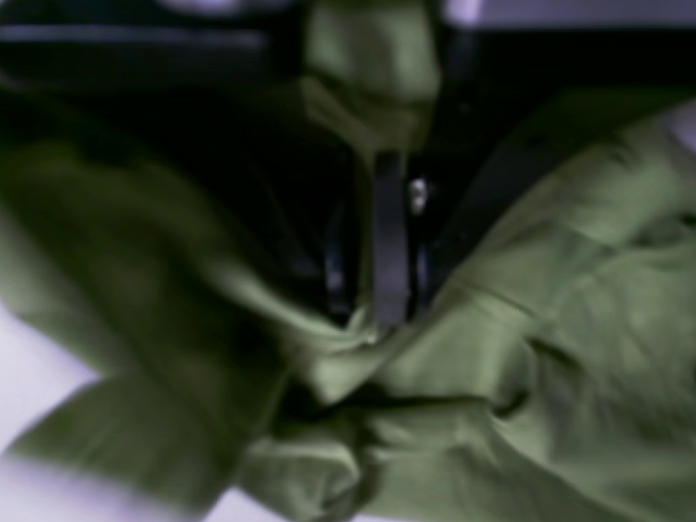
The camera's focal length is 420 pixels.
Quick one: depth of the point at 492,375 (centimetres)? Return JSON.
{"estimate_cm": 19.4}
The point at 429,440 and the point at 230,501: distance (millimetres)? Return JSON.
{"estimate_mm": 92}
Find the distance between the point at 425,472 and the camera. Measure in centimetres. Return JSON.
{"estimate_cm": 19.5}
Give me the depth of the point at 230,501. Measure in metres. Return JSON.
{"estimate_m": 0.188}
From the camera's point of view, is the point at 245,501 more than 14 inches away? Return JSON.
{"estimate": false}
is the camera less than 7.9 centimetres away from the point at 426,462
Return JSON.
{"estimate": false}
